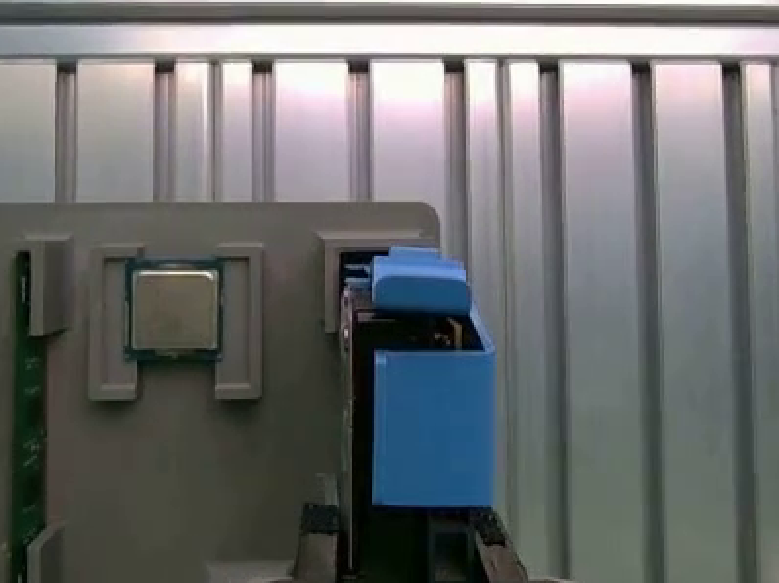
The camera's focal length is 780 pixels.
Cutting the print down the middle and keeping only the right piece, would you still have most of the processor chip at x=173, y=306?
Answer: no
With the camera turning leftward, would whatever is at the centre of the current view leave the shot later or earlier than the processor chip at x=173, y=306?
Answer: earlier
